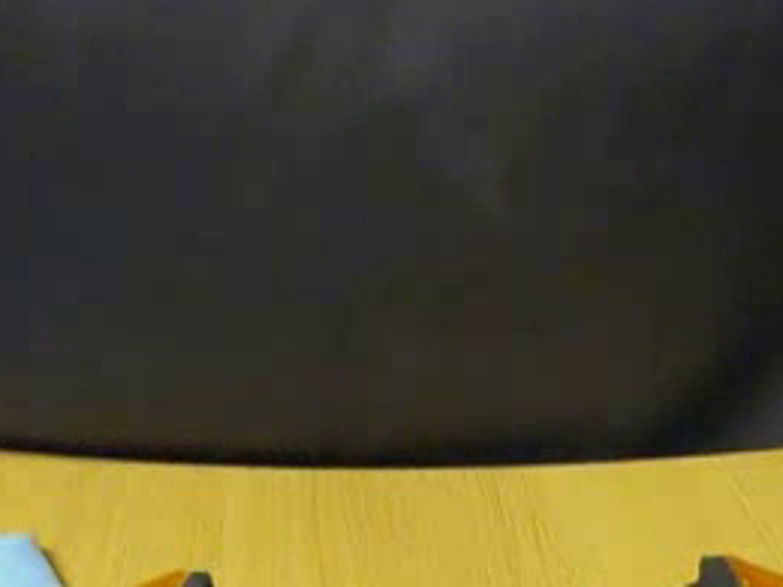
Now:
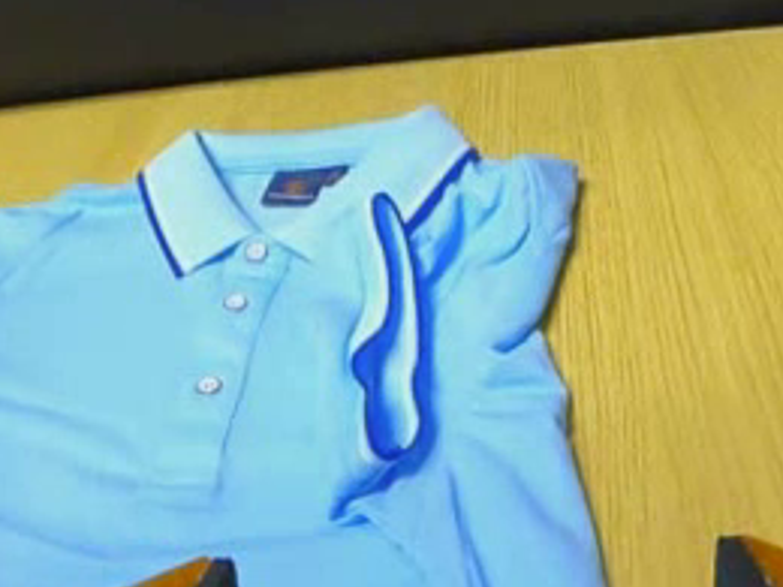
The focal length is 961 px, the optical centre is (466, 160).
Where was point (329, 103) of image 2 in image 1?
out of view
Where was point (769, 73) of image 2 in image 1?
[402, 529]
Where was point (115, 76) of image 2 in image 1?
out of view
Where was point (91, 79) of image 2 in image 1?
out of view
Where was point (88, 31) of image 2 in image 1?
out of view
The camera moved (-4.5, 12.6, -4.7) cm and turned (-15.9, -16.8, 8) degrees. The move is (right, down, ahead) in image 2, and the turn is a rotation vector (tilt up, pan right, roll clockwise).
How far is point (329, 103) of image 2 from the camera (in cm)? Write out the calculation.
Same point in image 1: out of view, so can't triangulate
Depth by eye ≈ 55.0 cm
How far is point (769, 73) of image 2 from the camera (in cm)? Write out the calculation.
Same point in image 1: (402, 529)
Lens distortion: too large to triangulate
Depth by eye ≈ 51.4 cm
